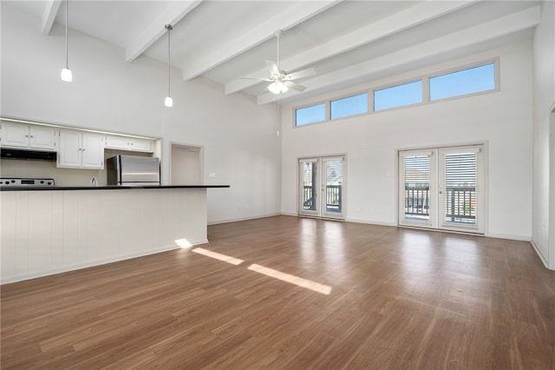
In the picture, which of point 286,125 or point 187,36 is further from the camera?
point 286,125

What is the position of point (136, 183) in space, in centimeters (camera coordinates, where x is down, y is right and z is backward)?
(-3, -305, -547)

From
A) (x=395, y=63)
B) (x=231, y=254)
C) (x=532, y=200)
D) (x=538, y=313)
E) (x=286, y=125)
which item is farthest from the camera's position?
(x=286, y=125)

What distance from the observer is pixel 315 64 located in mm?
6172

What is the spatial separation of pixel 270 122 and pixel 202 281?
22.6 feet

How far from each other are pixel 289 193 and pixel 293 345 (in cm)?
730

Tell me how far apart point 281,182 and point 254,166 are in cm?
139

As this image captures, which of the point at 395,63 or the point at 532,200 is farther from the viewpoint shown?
the point at 395,63

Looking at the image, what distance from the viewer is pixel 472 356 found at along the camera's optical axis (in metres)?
1.62

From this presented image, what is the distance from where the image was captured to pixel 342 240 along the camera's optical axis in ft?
16.3

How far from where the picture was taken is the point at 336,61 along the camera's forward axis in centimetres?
610

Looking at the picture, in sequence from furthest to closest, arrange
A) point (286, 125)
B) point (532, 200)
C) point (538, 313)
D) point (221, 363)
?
1. point (286, 125)
2. point (532, 200)
3. point (538, 313)
4. point (221, 363)

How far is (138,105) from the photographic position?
5.64 metres

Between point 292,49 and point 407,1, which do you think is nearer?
point 407,1

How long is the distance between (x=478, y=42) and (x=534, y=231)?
11.9 feet

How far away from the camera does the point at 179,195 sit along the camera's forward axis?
440 centimetres

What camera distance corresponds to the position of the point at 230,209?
7.55 metres

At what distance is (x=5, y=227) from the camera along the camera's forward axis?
9.26 ft

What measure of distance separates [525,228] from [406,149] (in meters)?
2.79

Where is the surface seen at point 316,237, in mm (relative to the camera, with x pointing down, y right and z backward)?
(1084, 797, -5219)

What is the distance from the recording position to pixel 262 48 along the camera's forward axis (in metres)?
5.41

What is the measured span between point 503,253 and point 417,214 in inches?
89.8

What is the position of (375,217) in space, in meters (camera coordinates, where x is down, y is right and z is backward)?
(0.89, 2.67, -6.92)
